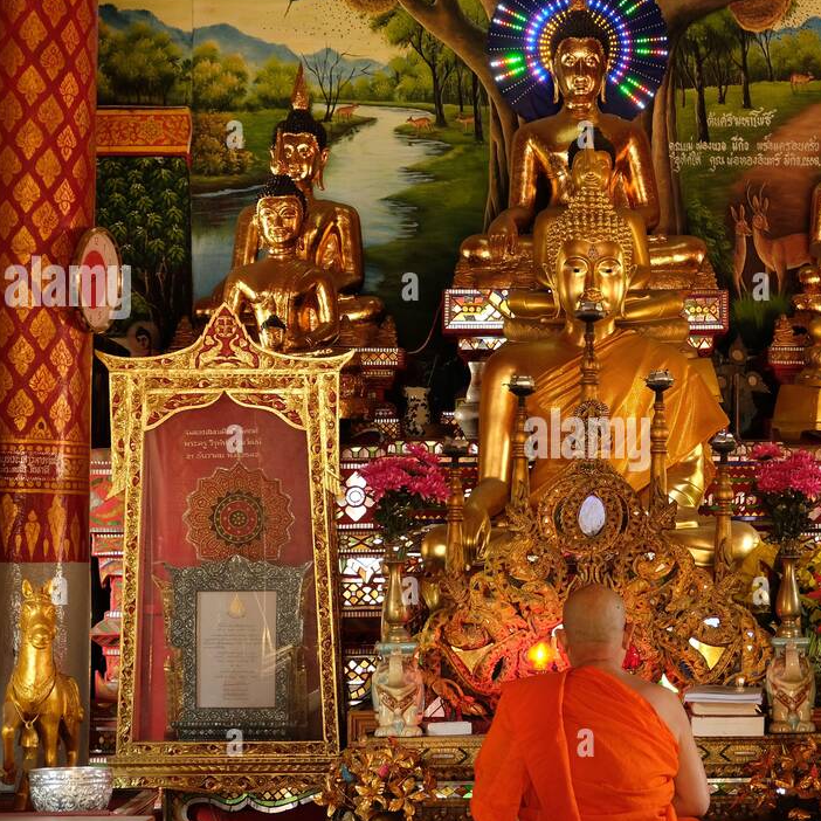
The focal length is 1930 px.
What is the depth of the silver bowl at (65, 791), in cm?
587.9
